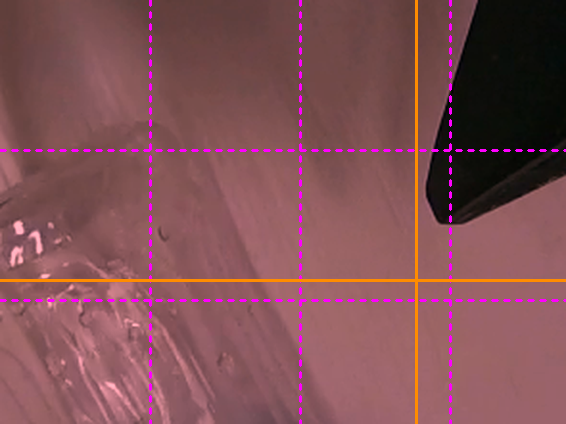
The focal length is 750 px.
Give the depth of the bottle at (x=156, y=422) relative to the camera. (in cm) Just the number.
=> 19.5
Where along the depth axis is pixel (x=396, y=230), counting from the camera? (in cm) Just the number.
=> 20.4
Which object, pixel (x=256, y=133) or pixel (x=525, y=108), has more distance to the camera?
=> pixel (x=256, y=133)
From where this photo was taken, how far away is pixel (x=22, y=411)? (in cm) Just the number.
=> 18.8
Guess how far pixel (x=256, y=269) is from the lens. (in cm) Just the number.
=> 19.7
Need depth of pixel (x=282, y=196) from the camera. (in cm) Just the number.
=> 19.7
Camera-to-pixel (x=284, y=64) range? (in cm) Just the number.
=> 19.5
